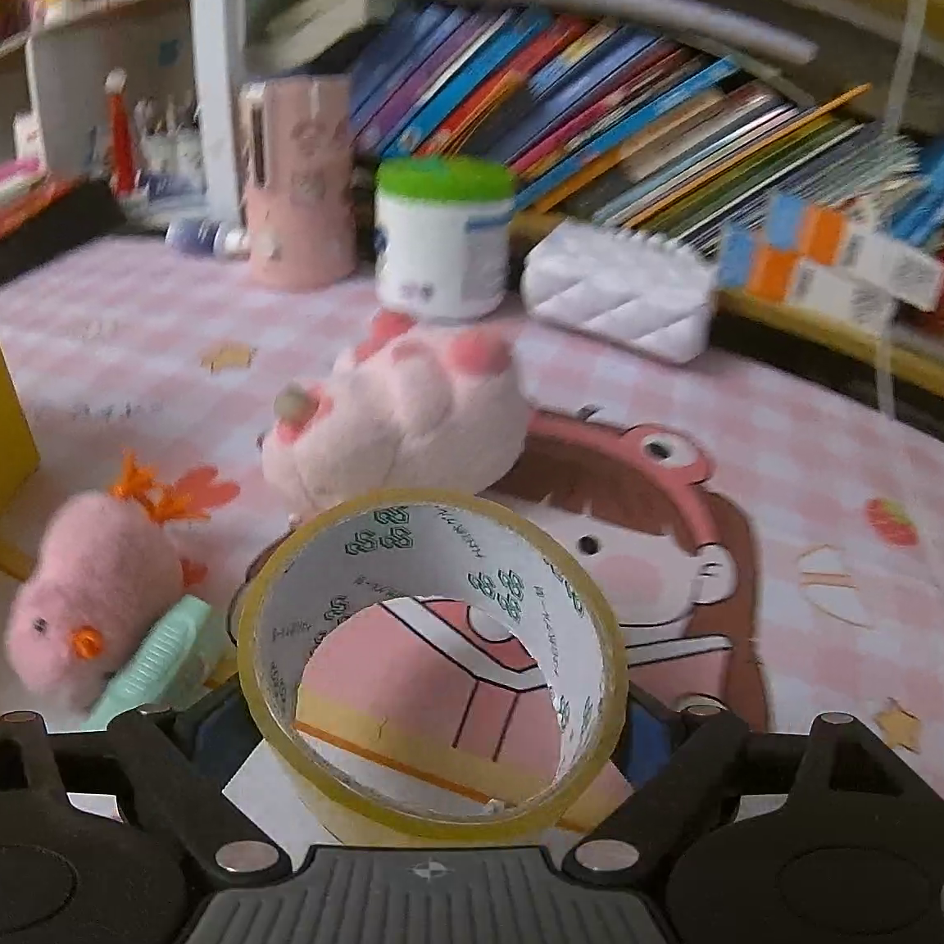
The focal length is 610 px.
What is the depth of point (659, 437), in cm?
30.5
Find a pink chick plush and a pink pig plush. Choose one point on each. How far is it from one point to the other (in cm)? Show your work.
Pink chick plush: at (94, 595), depth ~ 17.1 cm
Pink pig plush: at (406, 423), depth ~ 21.3 cm
Gap across the image ~ 11.2 cm
Depth gap = 21.3 - 17.1 = 4.2 cm
Total distance = sqrt(gap across the image**2 + depth gap**2) = sqrt(11.2**2 + 4.2**2) = 12.0 cm
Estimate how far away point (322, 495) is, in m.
0.215
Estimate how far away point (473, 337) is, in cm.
21.1
